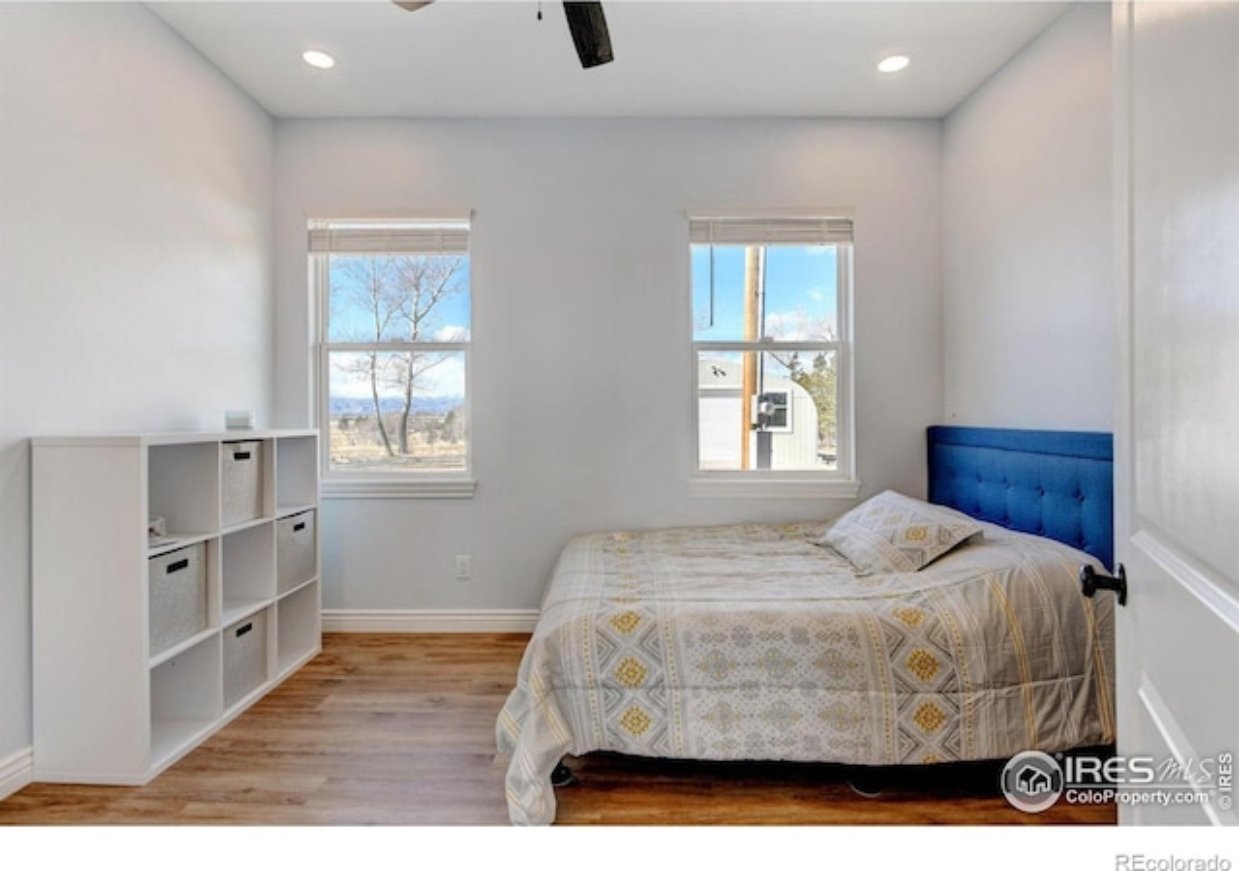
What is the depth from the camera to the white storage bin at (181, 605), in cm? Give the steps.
Edges: (204, 543), (151, 655)
True span across the view ≈ 42.6 cm
Apparent span = √((204 - 151)² + (655 - 543)²) = 124 px
Focal length ≈ 600 px
Distance = focal length × true span / apparent span = 600 × 42.6 / 124 = 206.1 cm
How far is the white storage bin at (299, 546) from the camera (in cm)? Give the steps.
Edges: (296, 514), (296, 587)
True span across the view ≈ 33.7 cm
Apparent span = 587 - 514 = 73 px
Distance = focal length × true span / apparent span = 600 × 33.7 / 73 = 277.0 cm
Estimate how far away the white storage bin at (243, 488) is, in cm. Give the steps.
Edges: (241, 441), (241, 523)
True span across the view ≈ 32.9 cm
Apparent span = 523 - 441 = 82 px
Distance = focal length × true span / apparent span = 600 × 32.9 / 82 = 240.7 cm
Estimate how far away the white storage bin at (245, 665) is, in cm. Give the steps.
Edges: (264, 610), (225, 708)
True span across the view ≈ 42.3 cm
Apparent span = √((264 - 225)² + (708 - 610)²) = 105 px
Distance = focal length × true span / apparent span = 600 × 42.3 / 105 = 241.7 cm
